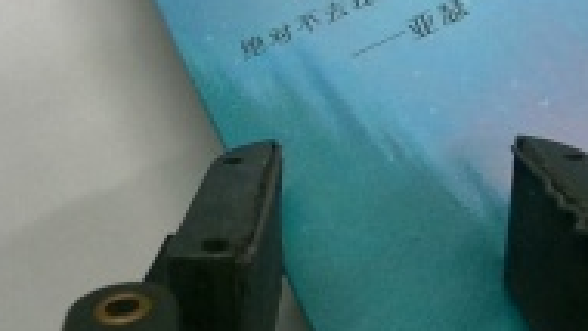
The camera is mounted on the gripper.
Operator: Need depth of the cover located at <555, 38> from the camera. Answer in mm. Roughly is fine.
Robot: About 109 mm.
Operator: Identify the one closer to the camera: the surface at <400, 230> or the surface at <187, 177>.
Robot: The surface at <400, 230>.
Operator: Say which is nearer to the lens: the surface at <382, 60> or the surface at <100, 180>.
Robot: The surface at <382, 60>.
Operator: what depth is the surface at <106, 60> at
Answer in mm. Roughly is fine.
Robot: About 146 mm.
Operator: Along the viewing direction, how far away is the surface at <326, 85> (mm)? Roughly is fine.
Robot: About 106 mm.
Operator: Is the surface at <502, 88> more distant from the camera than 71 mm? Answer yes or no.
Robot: Yes.
